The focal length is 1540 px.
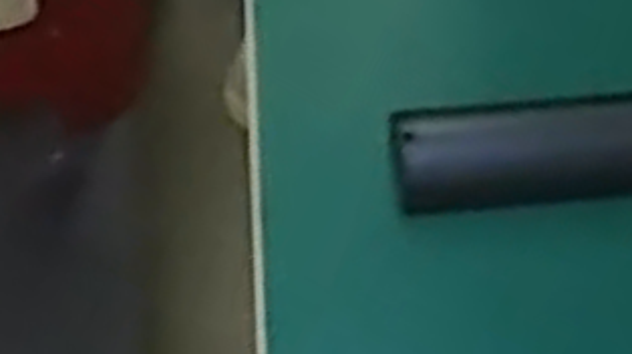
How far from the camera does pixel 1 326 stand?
4.115 feet

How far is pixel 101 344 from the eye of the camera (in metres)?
1.239

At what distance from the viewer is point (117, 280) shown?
4.088 ft

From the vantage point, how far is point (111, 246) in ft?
4.103

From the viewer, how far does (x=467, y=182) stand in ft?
1.656

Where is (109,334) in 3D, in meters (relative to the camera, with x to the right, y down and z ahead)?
(-0.165, 0.126, 1.240)

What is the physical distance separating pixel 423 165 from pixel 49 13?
761 mm

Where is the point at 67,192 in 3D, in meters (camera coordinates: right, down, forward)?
(-0.207, 0.012, 1.283)

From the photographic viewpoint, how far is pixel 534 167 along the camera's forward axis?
507 millimetres

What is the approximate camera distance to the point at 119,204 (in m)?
1.257

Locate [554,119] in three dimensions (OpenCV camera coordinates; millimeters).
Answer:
(78, -19, 507)

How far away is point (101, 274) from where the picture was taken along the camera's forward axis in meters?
1.249

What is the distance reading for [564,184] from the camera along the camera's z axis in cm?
51.1
